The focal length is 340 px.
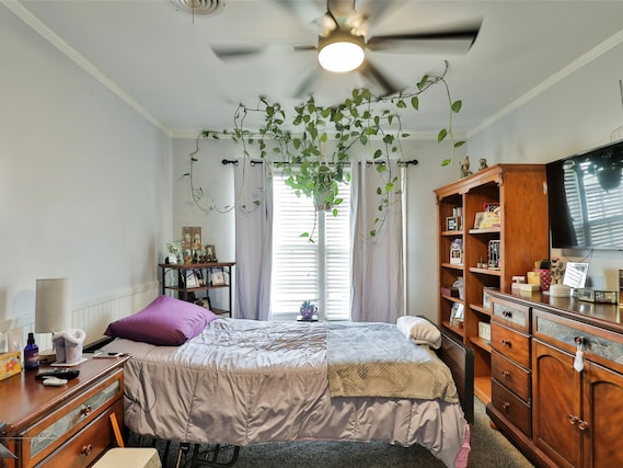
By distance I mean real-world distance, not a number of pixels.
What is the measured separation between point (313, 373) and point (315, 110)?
2057 mm

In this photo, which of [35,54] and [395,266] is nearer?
[35,54]

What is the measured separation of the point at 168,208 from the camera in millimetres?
3826

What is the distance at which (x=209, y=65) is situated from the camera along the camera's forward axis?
7.97 ft

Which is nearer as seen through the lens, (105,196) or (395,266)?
(105,196)

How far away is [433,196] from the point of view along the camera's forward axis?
13.2ft

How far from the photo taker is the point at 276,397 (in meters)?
1.91

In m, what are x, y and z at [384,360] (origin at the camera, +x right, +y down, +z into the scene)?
(0.44, 0.75, 2.01)

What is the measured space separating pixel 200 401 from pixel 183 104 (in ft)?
8.28

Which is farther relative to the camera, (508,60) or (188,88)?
(188,88)

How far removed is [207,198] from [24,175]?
2.09 metres

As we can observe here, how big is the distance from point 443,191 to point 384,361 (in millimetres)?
2333

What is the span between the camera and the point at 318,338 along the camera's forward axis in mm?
2504

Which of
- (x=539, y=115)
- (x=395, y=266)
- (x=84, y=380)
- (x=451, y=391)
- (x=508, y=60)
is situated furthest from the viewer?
(x=395, y=266)

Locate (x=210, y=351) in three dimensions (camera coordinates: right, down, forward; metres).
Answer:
(-0.65, 0.75, 2.18)

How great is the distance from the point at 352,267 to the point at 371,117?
1624mm

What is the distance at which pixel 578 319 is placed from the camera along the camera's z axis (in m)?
1.68

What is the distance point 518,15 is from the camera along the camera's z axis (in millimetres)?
1885

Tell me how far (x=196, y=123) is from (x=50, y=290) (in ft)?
7.84

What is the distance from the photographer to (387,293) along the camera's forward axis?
3.87 meters

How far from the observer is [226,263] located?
3.60 meters

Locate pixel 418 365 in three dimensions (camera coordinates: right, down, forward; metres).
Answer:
(0.63, 0.76, 1.96)

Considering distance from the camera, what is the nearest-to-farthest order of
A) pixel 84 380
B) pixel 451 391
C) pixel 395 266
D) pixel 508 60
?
1. pixel 84 380
2. pixel 451 391
3. pixel 508 60
4. pixel 395 266
